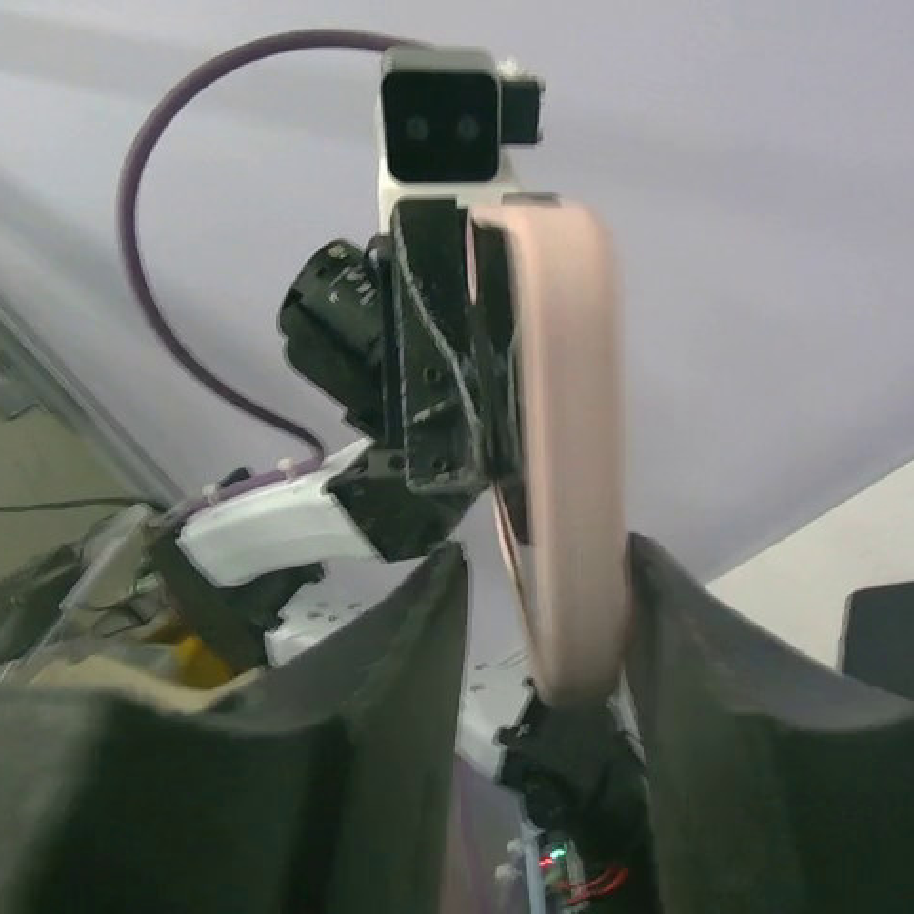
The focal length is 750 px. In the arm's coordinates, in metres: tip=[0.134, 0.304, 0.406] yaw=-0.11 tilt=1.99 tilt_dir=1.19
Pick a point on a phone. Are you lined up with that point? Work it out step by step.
Phone: pixel (562, 438)
Where the gripper would land, going straight down: below the picture
Gap right in the picture ≈ 0.022 m
Gap up in the picture ≈ -0.038 m, after correcting for the viewing angle (in raw pixels, the point is above the landing spot)
Picture right, in the arm's axes = (cos(yaw), sin(yaw)) = (cos(-0.11), sin(-0.11)) = (0.994, -0.110)
Picture up, in the arm's axes = (-sin(yaw), cos(yaw)) = (0.110, 0.994)
Move = gap right * picture right + gap up * picture up = 0.022 * (0.994, -0.110) + (-0.038) * (0.110, 0.994) = (0.018, -0.040) m
Target = tip + move = (0.134, 0.304) + (0.018, -0.040) = (0.152, 0.264) m
Distance to move = sqrt(0.018^2 + (-0.040)^2) = 0.044 m
Lined up (within 0.02 m)? 0.044 >= 0.02, so no
